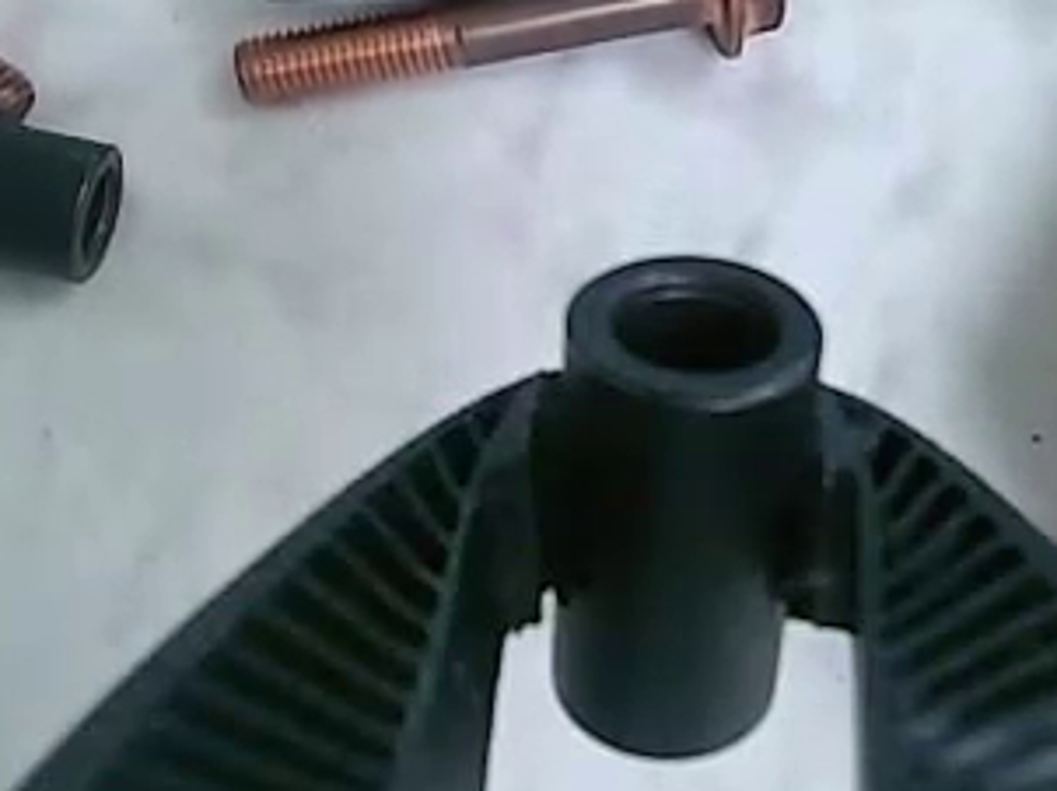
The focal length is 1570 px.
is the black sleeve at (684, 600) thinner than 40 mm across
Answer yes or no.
Yes.
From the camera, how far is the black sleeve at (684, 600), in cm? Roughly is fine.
Around 12 cm.
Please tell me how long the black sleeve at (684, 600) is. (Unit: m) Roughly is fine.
Around 0.04 m.
